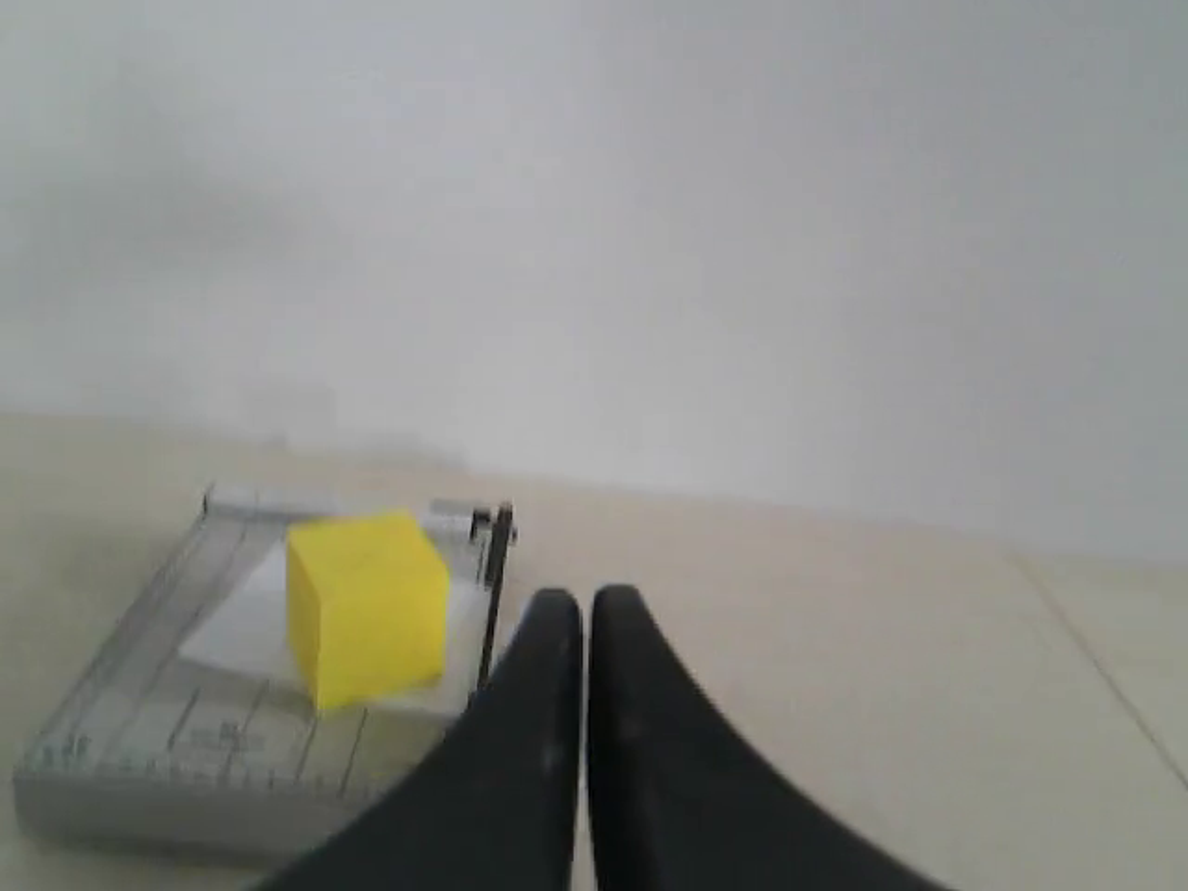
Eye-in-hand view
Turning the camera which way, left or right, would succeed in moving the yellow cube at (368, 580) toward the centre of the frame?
Left

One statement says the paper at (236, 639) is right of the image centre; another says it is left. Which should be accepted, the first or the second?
The second

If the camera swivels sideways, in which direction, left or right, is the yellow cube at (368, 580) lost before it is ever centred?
Right

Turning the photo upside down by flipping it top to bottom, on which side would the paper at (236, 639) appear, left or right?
Left

